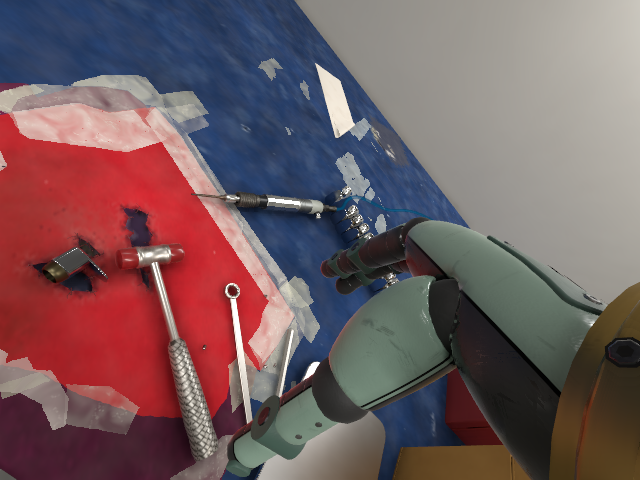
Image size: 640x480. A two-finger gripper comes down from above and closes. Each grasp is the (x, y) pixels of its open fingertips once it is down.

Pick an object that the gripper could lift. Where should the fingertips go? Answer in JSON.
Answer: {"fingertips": [[37, 287], [94, 255]]}

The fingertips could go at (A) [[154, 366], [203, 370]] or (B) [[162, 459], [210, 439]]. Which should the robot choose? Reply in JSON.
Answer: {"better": "A", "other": "off_balance"}

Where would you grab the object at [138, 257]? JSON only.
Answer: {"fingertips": [[153, 351], [191, 339]]}

